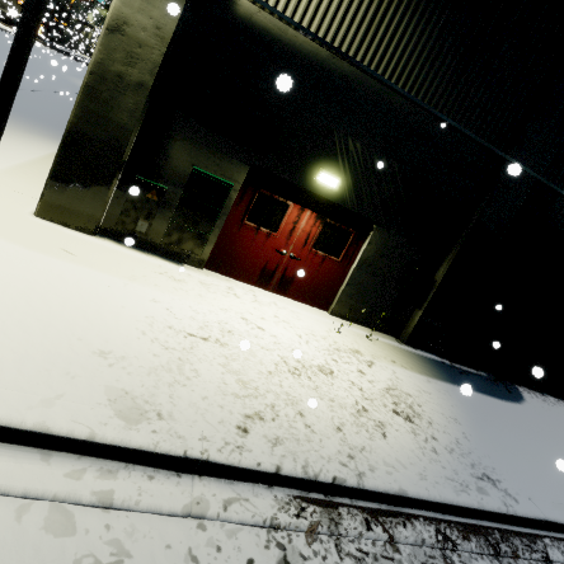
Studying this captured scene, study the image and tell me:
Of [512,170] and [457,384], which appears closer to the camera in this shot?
[512,170]

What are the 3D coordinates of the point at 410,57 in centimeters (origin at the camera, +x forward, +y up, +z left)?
(728, 437, -252)

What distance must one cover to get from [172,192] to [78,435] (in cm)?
485

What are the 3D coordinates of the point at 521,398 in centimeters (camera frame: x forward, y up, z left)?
(1010, -290, -607)

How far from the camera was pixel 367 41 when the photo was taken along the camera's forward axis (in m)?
7.05

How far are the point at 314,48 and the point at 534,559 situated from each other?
8.38 m

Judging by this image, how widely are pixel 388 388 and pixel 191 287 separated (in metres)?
3.92

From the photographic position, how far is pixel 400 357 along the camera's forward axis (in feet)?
29.2

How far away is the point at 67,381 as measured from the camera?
433cm

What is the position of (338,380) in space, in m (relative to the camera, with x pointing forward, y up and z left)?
(6.75, -1.56, -0.95)

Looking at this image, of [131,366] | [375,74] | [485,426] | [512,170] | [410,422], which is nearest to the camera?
[131,366]

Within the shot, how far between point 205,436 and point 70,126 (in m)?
5.44

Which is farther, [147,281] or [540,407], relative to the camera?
[540,407]

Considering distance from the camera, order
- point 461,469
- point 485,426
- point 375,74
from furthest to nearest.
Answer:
1. point 485,426
2. point 375,74
3. point 461,469

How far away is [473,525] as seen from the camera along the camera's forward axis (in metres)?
5.33

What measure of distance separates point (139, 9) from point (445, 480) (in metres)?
8.21

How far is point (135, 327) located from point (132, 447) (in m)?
1.97

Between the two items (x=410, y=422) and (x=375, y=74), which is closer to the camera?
(x=410, y=422)

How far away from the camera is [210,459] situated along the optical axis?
424cm

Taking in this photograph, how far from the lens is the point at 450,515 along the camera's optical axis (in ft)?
17.4

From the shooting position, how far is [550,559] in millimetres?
5426

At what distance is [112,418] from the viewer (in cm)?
413

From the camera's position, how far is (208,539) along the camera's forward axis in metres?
3.83
